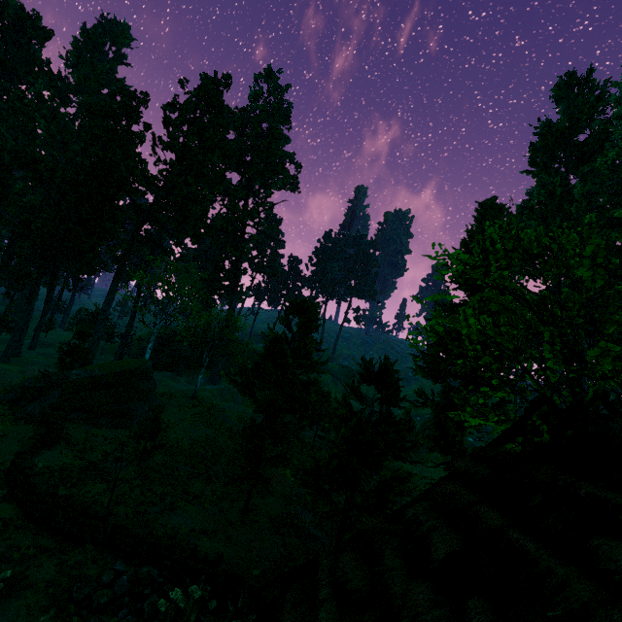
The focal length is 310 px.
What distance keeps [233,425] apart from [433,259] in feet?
85.0

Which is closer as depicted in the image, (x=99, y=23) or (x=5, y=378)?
(x=5, y=378)

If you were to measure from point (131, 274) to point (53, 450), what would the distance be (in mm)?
27835

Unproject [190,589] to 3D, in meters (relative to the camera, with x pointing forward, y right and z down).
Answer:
(8.46, -3.27, 7.58)

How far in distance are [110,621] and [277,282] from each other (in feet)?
218

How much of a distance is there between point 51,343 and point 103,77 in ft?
178

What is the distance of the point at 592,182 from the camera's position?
4628cm

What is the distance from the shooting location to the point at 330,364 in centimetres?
7056

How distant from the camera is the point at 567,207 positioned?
47.4 metres

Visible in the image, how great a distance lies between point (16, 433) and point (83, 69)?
244 feet

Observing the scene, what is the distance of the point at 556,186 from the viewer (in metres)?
48.8

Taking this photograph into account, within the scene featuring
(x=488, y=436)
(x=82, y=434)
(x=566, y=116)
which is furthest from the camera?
(x=566, y=116)

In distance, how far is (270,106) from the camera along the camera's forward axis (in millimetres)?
58562

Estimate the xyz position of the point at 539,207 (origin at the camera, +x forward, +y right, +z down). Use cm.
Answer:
(5284, 3889, -1759)

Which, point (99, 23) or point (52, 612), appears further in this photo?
point (99, 23)

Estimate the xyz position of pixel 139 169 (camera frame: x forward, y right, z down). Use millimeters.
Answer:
(39406, -21735, -17918)

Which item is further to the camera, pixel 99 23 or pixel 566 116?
pixel 99 23

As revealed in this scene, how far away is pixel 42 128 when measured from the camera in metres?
59.5

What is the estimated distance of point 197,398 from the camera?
3378cm

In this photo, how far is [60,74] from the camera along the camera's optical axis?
202ft

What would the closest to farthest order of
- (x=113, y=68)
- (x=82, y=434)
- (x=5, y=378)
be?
(x=82, y=434)
(x=5, y=378)
(x=113, y=68)

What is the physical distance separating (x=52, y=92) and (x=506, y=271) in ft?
272

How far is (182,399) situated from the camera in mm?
31406
